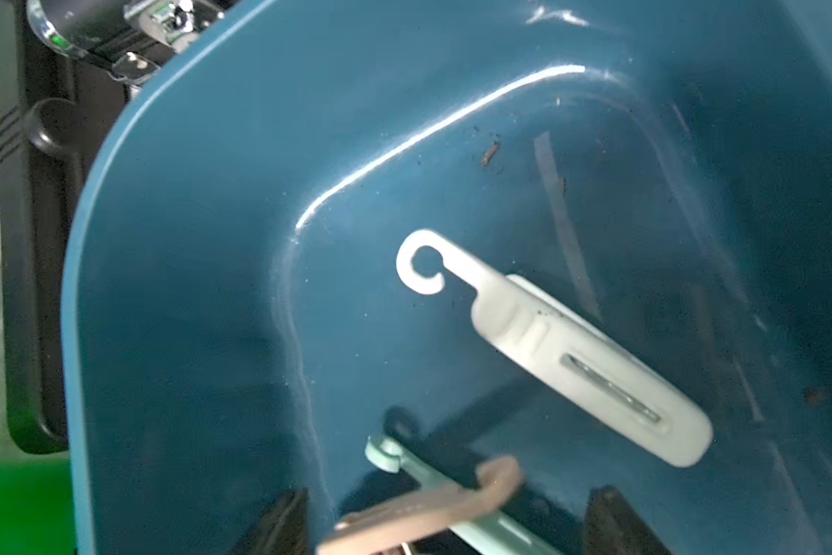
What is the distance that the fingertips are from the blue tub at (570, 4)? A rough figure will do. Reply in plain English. Measured from the fingertips, the blue tub is 11 cm away.
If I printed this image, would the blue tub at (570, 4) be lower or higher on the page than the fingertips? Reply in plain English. The blue tub at (570, 4) is higher in the image.
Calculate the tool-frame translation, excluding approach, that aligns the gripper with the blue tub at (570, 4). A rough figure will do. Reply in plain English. To line the gripper up with the blue tub at (570, 4) in its own frame, it should move 3 cm right and 8 cm up.
